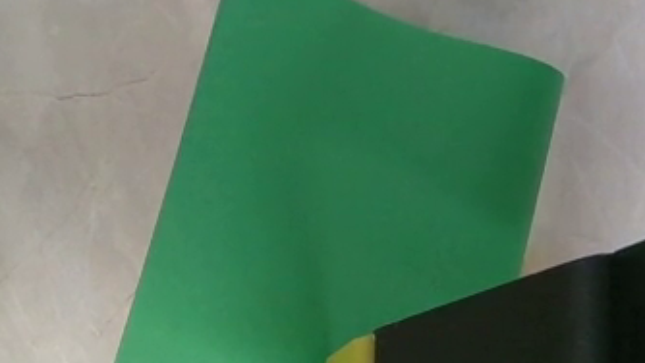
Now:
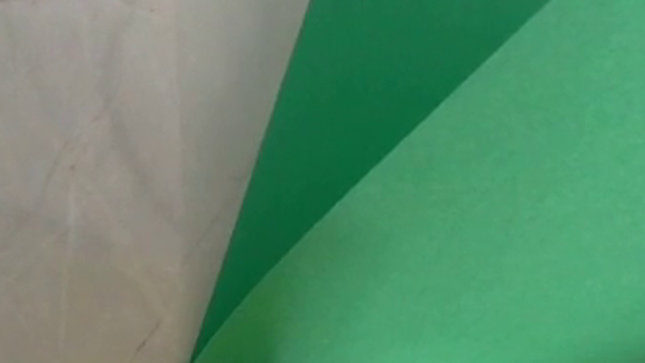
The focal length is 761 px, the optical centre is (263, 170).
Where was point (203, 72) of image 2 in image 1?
[166, 139]
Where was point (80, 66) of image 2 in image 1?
[98, 133]
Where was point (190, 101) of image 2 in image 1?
[158, 154]
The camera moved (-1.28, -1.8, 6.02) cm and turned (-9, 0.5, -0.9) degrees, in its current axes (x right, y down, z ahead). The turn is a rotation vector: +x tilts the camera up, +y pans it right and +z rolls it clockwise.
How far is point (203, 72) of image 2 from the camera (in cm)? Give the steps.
Match in image 1: (166, 139)
Lens distortion: small
Corrected for the turn = (166, 139) rotated by (9, -0.5, 0.9) degrees = (159, 16)
Disparity in y = 16 - 72 = -56 px
Pixels from centre = 16 - 170 = -154 px
Depth = (focal length × move down - pixels from centre × move ahead) / disparity = (761 × (-1.8) - (-154) × 6.02) / (-56) = (-1369.8 - (-927.08)) / (-56) = -442.72 / (-56) = 7.9 cm
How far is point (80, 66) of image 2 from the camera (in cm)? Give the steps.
Match in image 1: (98, 133)
Lens distortion: small
Corrected for the turn = (98, 133) rotated by (9, -0.5, 0.9) degrees = (89, 8)
Disparity in y = 8 - 66 = -58 px
Pixels from centre = 8 - 170 = -162 px
Depth = (focal length × move down - pixels from centre × move ahead) / disparity = (761 × (-1.8) - (-162) × 6.02) / (-58) = (-1369.8 - (-975.24)) / (-58) = -394.56 / (-58) = 6.8 cm
